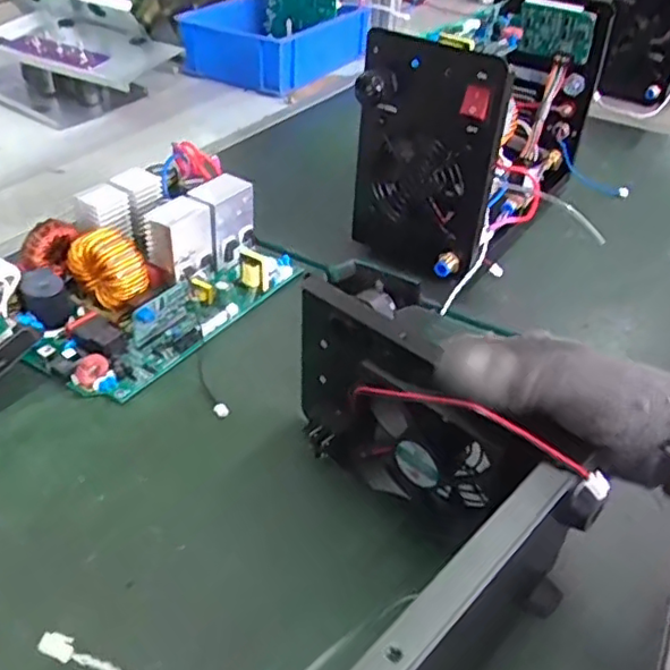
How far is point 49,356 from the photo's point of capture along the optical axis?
1.680 ft

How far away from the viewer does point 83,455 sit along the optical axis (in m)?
0.449

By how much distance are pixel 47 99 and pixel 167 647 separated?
0.844 meters

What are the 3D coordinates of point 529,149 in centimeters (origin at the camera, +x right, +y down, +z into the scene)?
(22.8, -21.7, 78.4)

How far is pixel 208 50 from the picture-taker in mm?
1041

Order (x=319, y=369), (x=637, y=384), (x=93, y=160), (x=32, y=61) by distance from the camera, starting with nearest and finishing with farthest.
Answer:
(x=637, y=384), (x=319, y=369), (x=93, y=160), (x=32, y=61)

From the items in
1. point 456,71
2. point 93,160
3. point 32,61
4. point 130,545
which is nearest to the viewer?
point 130,545

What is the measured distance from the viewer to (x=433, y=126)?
55.5cm

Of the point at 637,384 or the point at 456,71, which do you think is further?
the point at 456,71

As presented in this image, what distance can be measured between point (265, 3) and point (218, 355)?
843 millimetres

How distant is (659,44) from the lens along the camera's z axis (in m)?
1.048

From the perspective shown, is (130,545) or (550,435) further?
(130,545)

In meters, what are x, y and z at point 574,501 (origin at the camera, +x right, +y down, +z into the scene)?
(0.109, 0.076, 0.306)

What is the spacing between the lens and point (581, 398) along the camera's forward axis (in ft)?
0.960

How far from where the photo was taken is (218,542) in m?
0.401

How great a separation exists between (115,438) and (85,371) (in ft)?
0.195

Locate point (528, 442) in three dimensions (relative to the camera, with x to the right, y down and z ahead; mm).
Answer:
(85, 47, 297)

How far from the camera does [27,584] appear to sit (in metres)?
0.379

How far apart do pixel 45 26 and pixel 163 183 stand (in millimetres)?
592

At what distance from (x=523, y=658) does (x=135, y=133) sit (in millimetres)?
785

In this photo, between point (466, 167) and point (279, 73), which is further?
point (279, 73)

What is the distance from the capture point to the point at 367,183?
2.020 feet

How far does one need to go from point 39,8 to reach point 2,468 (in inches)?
33.72
